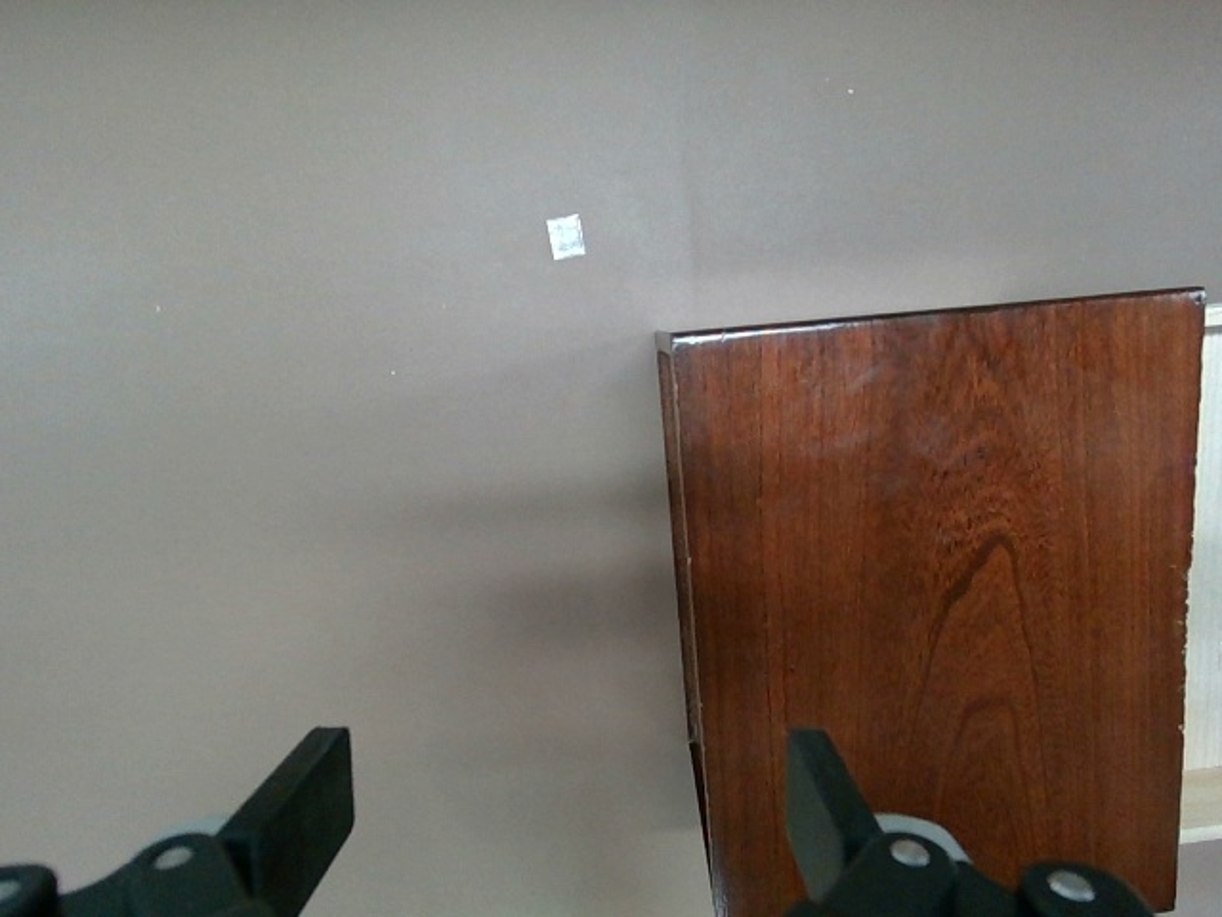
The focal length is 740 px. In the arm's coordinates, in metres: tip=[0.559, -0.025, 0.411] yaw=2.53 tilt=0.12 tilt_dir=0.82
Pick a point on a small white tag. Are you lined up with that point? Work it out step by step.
Small white tag: pixel (566, 237)
Spot straight below the gripper: (612, 437)
Offset right in the picture ≈ -0.032 m
Offset up in the picture ≈ 0.150 m
Picture right, in the arm's axes = (cos(yaw), sin(yaw)) = (cos(2.53), sin(2.53)) = (-0.819, 0.574)
Picture up, in the arm's axes = (-sin(yaw), cos(yaw)) = (-0.574, -0.819)
Move = offset right × picture right + offset up × picture up = -0.032 × (-0.819, 0.574) + 0.150 × (-0.574, -0.819) = (-0.060, -0.141) m
Target = tip + move = (0.559, -0.025) + (-0.060, -0.141) = (0.499, -0.166) m
Distance to move = √((-0.060)² + (-0.141)²) = 0.153 m
Lined up (within 0.02 m)? 0.153 ≥ 0.02, so no
